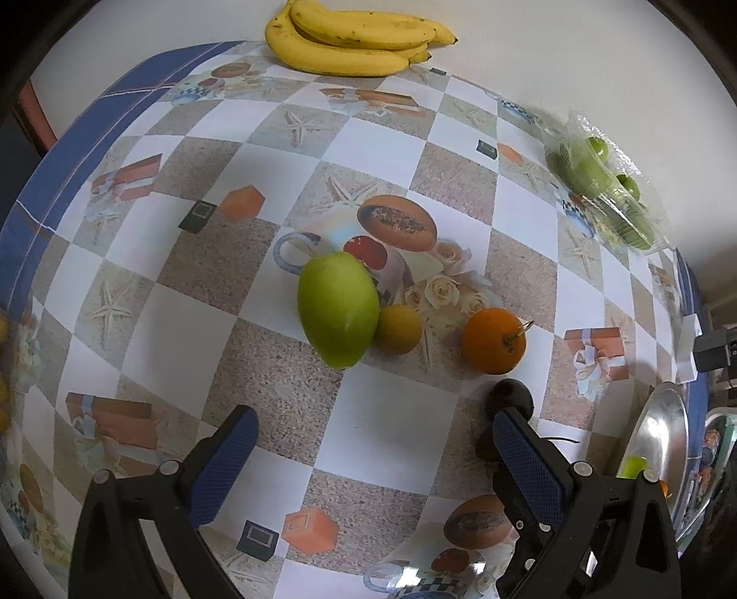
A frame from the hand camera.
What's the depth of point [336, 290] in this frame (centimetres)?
About 12.0 cm.
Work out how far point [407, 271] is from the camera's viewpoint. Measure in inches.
Roughly 6.5 in.
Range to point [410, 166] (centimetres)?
Close to 18.6 cm.
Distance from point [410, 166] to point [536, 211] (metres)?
Roughly 0.115 m in a straight line.
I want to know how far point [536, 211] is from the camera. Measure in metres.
Point [536, 211] sits about 0.200 m away.
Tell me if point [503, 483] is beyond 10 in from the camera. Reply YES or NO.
NO.
